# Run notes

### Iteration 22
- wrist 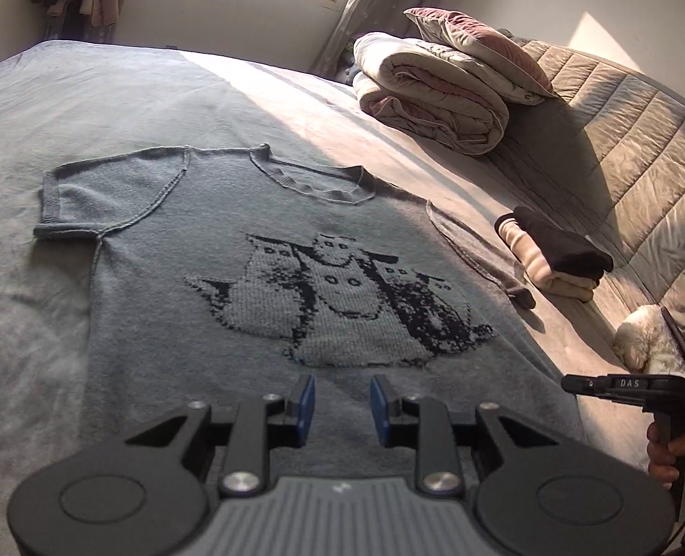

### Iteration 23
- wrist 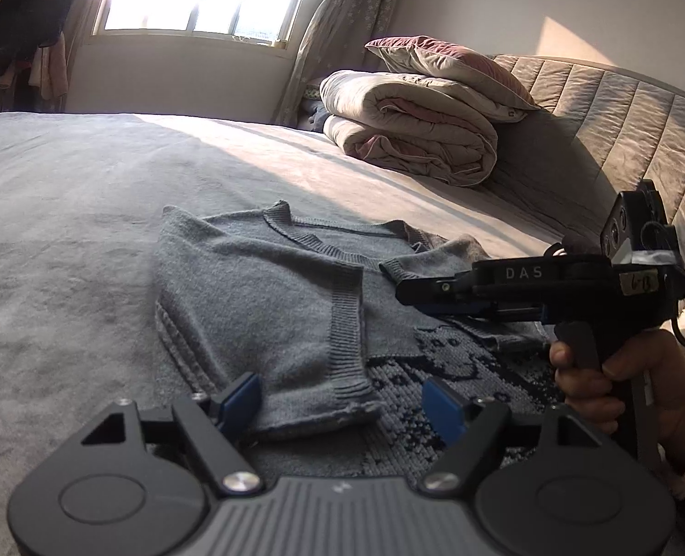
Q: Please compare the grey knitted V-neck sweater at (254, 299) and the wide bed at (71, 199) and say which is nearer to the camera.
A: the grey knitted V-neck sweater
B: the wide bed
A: A: the grey knitted V-neck sweater
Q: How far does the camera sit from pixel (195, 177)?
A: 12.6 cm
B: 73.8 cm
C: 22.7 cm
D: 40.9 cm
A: D: 40.9 cm
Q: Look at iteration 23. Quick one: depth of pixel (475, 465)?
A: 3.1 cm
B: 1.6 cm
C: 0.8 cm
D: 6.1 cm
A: D: 6.1 cm
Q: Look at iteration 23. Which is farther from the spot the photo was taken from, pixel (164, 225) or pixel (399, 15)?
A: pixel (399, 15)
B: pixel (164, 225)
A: A: pixel (399, 15)
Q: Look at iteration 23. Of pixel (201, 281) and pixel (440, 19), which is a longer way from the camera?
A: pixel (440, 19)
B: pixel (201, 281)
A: A: pixel (440, 19)
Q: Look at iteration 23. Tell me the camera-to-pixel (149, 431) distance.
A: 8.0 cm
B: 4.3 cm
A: A: 8.0 cm
